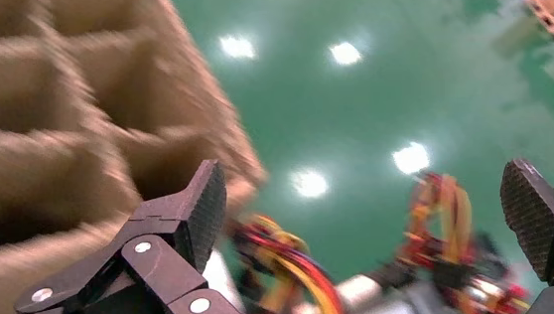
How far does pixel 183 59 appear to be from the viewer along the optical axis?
43.6 centimetres

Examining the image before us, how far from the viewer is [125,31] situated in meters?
0.51

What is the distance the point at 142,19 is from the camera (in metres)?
0.48

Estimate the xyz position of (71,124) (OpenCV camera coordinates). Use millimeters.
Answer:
(-170, -27, 386)

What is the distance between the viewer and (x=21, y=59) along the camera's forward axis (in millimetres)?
380

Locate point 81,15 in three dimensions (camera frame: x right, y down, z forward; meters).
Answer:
(-0.201, -0.148, 0.477)

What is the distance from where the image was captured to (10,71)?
386 millimetres

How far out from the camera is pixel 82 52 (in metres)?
0.42

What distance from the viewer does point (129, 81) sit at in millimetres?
501

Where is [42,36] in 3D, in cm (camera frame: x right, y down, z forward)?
(-19.8, -10.3, 39.4)

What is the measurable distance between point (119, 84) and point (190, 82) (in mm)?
105

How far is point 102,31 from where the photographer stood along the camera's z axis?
1.662 feet

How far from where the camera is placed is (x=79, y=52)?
41.8cm
